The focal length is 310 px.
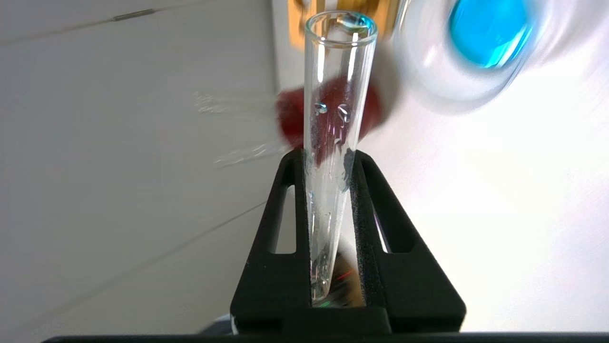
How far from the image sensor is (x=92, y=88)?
0.37m

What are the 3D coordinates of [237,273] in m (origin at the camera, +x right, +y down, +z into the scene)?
(-0.168, 0.274, 0.807)

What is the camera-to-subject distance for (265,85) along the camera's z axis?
1.687ft

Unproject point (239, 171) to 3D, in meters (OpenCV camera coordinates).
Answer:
(-0.120, 0.004, 0.594)

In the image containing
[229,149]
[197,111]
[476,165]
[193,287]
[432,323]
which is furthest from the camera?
[193,287]

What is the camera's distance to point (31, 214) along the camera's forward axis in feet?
1.36

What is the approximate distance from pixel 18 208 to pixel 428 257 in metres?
0.52

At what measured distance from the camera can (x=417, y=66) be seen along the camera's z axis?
0.27m

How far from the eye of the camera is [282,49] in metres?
0.46

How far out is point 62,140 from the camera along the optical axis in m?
0.39

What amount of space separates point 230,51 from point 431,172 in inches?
12.72

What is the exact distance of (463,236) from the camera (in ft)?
0.99

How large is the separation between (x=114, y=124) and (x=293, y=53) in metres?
0.26

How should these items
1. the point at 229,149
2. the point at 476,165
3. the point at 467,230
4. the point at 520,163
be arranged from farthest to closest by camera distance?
1. the point at 229,149
2. the point at 467,230
3. the point at 476,165
4. the point at 520,163

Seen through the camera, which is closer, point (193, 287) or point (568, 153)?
point (568, 153)

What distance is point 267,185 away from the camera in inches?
26.29

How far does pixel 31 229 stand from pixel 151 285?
0.27m

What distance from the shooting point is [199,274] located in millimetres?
712

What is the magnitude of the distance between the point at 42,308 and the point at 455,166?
65.9 cm

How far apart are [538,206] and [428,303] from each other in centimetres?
21.8

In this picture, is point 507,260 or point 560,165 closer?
point 560,165

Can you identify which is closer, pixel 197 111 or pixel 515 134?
pixel 515 134

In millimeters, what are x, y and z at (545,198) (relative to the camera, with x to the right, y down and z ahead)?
(176, 21, 220)
